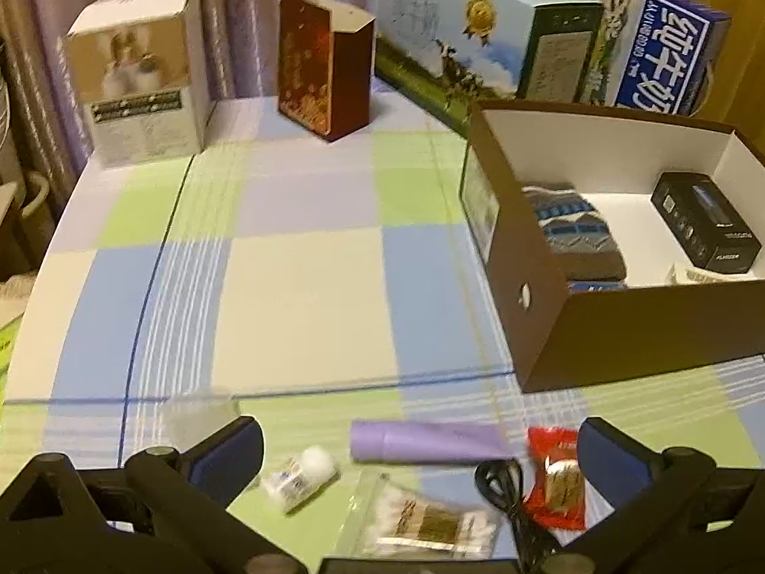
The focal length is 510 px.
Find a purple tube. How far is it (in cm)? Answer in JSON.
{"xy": [429, 442], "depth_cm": 33.4}
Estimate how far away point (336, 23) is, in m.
0.471
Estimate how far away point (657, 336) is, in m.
0.356
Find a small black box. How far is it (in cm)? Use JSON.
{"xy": [704, 221], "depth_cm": 48.7}
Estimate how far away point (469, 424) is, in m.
0.362
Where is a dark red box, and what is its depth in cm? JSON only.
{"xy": [324, 64], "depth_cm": 50.4}
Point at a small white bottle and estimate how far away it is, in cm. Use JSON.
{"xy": [301, 476], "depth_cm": 30.5}
